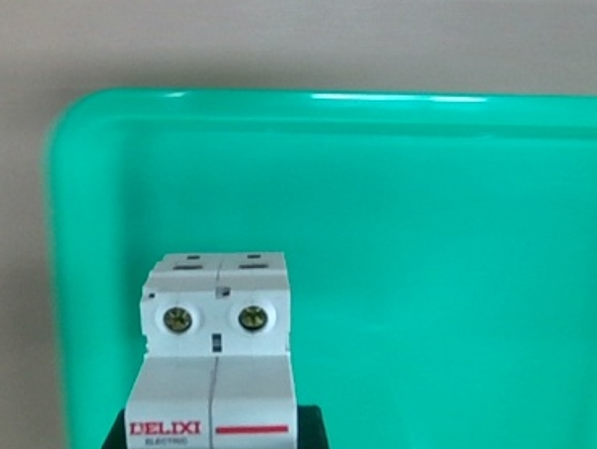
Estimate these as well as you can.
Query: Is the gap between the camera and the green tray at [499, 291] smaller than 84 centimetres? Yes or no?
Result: Yes.
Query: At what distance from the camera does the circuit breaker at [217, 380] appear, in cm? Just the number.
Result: 14.1
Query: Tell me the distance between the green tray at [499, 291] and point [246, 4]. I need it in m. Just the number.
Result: 0.204
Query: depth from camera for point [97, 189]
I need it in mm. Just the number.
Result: 311
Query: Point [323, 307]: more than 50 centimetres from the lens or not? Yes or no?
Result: No.
